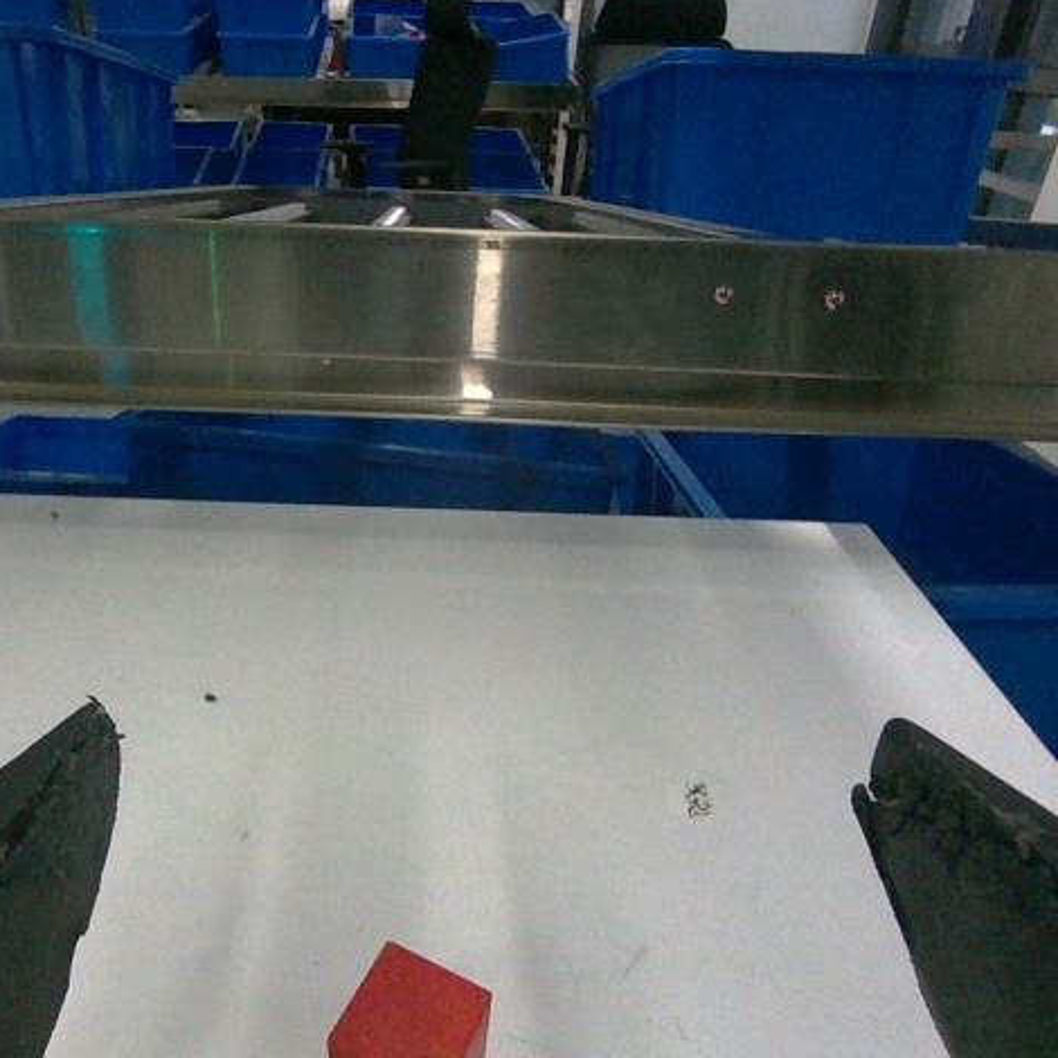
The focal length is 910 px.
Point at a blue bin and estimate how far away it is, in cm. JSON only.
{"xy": [784, 145], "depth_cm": 89.5}
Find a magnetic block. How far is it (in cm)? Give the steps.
Pixel: (415, 1011)
Endpoints: (352, 1000), (489, 1000)
Apparent size = 489 - 352 = 137 px
Physical size ≈ 3.9 cm
Distance from the camera = focal length × physical size / apparent size = 910 × 3.9 / 137 = 25.9 cm
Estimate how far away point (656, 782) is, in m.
0.38
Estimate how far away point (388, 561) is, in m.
0.52
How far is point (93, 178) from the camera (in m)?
1.03
